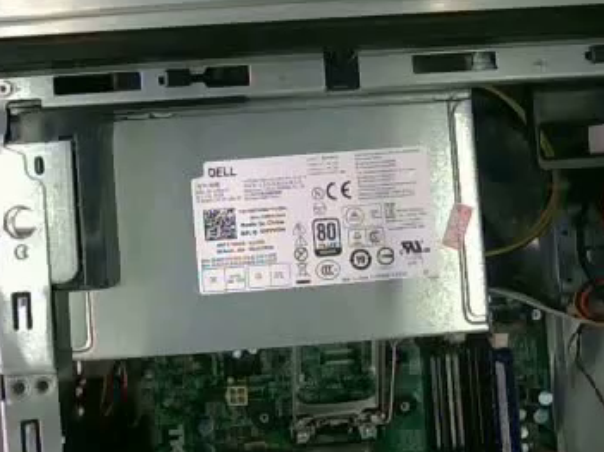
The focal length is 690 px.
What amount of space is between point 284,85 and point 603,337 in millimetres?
278

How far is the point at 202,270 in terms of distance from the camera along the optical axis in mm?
217

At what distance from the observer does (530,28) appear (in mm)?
223

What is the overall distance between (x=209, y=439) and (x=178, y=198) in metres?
0.18

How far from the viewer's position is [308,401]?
1.187 ft

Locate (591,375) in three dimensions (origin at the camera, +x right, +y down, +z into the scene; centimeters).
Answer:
(15.8, 8.3, 40.2)

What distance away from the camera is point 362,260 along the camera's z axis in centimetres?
22.5

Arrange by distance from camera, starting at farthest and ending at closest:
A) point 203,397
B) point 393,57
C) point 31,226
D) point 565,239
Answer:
point 565,239
point 203,397
point 393,57
point 31,226

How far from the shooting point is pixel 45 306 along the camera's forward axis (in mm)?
197

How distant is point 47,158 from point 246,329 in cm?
8.2

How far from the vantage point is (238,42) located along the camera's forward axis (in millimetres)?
208

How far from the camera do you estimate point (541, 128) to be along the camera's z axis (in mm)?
349

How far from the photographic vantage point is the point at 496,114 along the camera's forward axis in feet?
1.28

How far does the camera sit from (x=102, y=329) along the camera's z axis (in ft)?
0.69

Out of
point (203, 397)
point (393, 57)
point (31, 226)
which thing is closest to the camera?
point (31, 226)

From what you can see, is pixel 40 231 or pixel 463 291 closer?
pixel 40 231

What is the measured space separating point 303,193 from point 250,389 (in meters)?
0.17

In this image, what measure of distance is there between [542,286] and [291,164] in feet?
0.72

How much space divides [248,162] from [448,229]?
0.224 ft

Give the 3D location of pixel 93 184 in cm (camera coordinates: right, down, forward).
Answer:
(-6.4, -1.3, 20.6)

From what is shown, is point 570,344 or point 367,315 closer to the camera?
point 367,315

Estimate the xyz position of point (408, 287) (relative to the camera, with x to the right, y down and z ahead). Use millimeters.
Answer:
(34, 20, 228)

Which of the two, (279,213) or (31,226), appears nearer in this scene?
(31,226)
